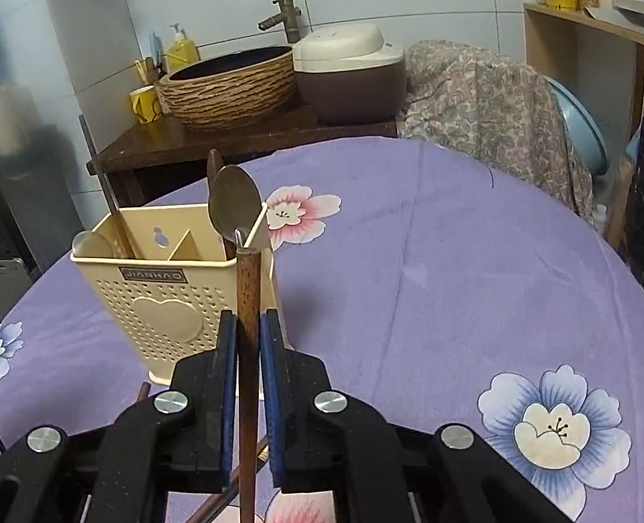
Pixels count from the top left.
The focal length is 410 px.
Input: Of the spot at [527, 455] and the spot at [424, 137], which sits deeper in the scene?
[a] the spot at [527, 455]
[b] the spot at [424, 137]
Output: b
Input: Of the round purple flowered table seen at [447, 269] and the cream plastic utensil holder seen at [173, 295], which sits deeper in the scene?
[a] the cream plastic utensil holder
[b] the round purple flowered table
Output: b
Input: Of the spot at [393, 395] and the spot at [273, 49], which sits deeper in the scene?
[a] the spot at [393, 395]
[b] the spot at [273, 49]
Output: b
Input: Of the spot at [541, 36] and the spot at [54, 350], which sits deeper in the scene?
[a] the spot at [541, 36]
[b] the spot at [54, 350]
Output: a
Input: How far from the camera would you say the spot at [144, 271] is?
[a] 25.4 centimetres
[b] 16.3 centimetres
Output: a
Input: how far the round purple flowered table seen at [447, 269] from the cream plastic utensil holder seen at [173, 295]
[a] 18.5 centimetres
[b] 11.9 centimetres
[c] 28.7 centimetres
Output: c
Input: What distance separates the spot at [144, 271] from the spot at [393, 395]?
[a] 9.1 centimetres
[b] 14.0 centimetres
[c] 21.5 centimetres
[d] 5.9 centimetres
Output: c
